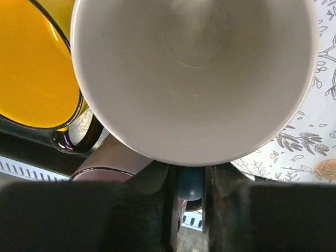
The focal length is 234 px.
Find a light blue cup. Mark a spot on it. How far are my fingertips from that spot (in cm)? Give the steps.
Where the fingertips would meet: at (191, 141), depth ~ 14.9 cm
Light blue cup: at (193, 55), depth ~ 14.0 cm
Ahead = object depth - fingertip depth = 14.0 - 14.9 = -0.9 cm
Right of the fingertips ~ 0.1 cm
Down from the fingertips ~ -5.2 cm
Straight-line distance = sqrt(ahead**2 + right**2 + down**2) = sqrt((-0.9)**2 + 0.1**2 + (-5.2)**2) = 5.3 cm
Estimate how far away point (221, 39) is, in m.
0.14
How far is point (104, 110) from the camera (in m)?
0.09
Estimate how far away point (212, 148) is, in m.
0.09
